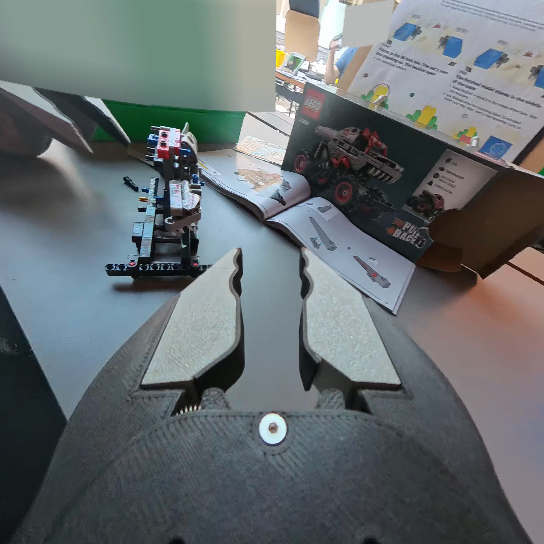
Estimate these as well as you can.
What's the depth of the spot at [444, 204] in this frame?
1: 10.8 cm 2: 17.4 cm 3: 27.9 cm 4: 44.9 cm
3
What's the z-distance of the long black holed beam near [156, 267] from the camera?
1: 19.6 cm 2: 10.8 cm
1
Is the spot at [66, 325] less than 10 cm out from the lens?
1: Yes 2: No
2
From the camera, how far is the spot at [539, 16]?
1: 65.7 cm 2: 31.7 cm 3: 136.2 cm
2
